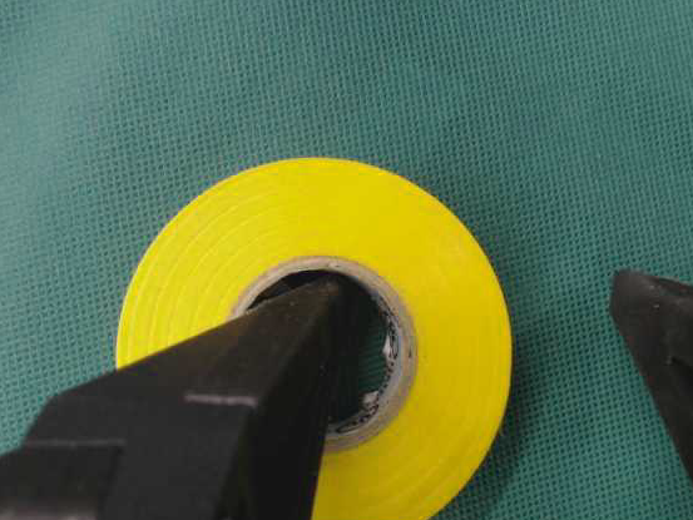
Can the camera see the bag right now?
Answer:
No
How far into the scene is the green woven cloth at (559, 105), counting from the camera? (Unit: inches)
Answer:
Around 7.1 in
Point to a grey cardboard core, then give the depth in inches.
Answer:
(402, 371), 6.1 in
